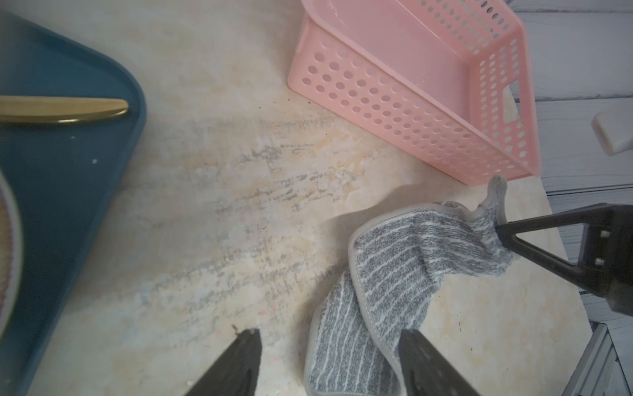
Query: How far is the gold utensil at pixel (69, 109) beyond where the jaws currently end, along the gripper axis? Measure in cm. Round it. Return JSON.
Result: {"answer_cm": 9}
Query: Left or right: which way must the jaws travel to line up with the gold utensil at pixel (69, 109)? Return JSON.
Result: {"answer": "left"}
